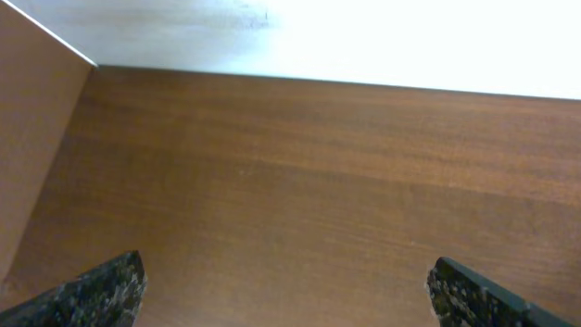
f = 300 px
> distance from pixel (372, 182) to pixel (143, 82)?
A) 206.9 cm
B) 46.3 cm
C) 97.9 cm
D) 437.5 cm
B
> Does the camera see pixel (143, 82) from a shorter distance than pixel (372, 182)?
A) No
B) Yes
A
> What depth would a depth sensor at the camera report for pixel (359, 257)?
A) 40.8 cm
B) 69.7 cm
A
> In three-dimensional space, how far apart are pixel (280, 252) and pixel (537, 270)?
A) 32.7 cm
B) 9.7 cm
C) 17.8 cm
D) 5.3 cm
A
